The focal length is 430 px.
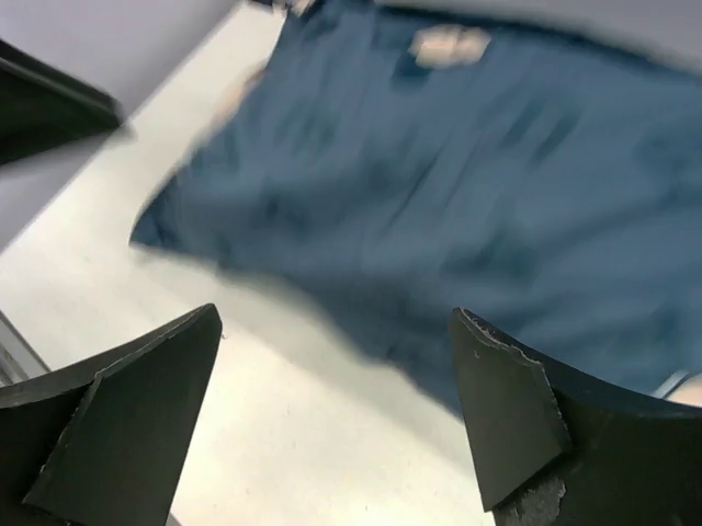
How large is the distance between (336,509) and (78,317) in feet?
1.40

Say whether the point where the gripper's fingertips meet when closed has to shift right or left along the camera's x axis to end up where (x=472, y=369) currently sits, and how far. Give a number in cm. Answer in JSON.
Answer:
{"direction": "right", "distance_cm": 4.2}

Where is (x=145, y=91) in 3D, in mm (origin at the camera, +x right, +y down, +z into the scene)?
(-370, -320, 764)

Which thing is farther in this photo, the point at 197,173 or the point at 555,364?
the point at 197,173

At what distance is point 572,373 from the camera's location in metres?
0.09

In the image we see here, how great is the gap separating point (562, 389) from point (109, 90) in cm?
85.0

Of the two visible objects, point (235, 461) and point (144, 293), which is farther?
point (144, 293)

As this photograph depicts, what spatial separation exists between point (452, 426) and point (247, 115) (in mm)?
346

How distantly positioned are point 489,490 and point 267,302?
16.83 inches

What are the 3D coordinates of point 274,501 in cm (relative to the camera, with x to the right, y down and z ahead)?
(-7.6, 23.1, 42.4)

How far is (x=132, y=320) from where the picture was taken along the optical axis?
1.810ft

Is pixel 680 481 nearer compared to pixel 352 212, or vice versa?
pixel 680 481

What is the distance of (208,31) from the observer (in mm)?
764

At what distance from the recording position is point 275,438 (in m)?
0.45

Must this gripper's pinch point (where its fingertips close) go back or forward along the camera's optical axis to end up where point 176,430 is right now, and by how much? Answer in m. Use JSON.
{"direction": "back", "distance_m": 0.035}

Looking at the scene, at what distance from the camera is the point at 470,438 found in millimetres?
127

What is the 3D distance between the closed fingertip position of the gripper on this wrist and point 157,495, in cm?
7.3

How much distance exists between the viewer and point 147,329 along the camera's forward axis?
1.774 feet

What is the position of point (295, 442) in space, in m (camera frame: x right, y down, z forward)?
(-0.058, 0.178, 0.442)

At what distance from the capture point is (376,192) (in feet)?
1.08

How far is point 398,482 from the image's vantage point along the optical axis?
40.4cm

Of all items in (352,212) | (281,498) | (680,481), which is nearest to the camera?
(680,481)

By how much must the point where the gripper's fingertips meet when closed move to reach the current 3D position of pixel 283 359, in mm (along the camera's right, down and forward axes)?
(-70, 85, 331)

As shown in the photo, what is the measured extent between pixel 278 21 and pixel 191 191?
1.680 ft

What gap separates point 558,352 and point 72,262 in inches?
25.15

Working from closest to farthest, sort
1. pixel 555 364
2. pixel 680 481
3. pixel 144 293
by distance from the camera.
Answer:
pixel 680 481
pixel 555 364
pixel 144 293

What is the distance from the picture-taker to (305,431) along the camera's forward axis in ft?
1.46
